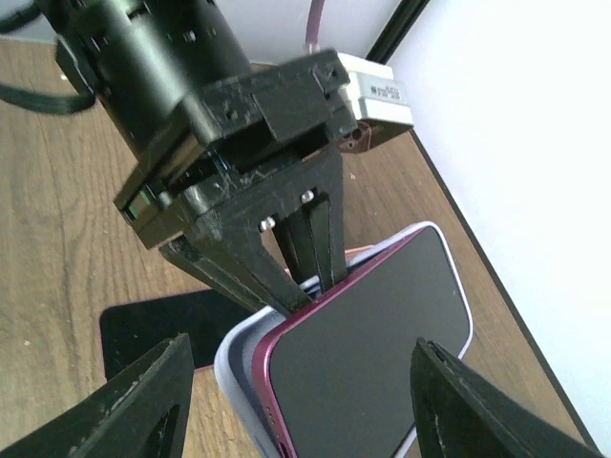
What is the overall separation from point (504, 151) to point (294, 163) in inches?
20.09

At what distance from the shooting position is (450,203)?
0.602 metres

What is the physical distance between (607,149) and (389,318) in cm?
44.3

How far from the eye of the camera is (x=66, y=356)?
0.292 m

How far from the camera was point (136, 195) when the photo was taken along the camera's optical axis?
0.464 ft

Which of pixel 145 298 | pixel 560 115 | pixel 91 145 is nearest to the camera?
pixel 145 298

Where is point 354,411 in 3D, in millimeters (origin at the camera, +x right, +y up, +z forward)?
(18, -66, 133)

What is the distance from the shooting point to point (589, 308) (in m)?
0.473

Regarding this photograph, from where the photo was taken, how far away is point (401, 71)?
2.254 feet

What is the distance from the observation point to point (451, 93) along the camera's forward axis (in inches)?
23.79

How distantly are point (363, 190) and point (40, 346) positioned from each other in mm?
399

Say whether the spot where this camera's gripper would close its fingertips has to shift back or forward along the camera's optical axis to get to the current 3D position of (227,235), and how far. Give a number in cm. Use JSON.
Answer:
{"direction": "forward", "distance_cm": 2.1}

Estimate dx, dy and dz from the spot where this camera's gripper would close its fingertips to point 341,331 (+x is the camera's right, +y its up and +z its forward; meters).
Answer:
(0.012, -0.003, 0.041)

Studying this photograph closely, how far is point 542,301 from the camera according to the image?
0.522 m

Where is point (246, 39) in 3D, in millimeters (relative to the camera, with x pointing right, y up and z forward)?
(-92, 307, 600)

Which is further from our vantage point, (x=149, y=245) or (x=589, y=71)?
(x=589, y=71)

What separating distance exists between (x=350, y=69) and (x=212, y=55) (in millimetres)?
66

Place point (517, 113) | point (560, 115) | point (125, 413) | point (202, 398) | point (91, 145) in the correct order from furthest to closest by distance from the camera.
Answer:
point (517, 113) → point (560, 115) → point (91, 145) → point (202, 398) → point (125, 413)

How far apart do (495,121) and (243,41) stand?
16.22 inches

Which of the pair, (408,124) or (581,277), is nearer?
(408,124)

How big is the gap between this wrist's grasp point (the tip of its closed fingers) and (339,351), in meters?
0.041

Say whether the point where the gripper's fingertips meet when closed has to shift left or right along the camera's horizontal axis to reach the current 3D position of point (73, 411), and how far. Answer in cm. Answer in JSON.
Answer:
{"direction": "left", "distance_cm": 3.8}

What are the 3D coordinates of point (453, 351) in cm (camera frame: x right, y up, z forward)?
(7.9, -6.5, 19.6)

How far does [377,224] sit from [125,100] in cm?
41.2

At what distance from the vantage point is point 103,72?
0.121 metres

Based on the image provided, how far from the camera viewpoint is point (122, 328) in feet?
1.020

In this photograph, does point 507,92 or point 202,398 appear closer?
point 202,398
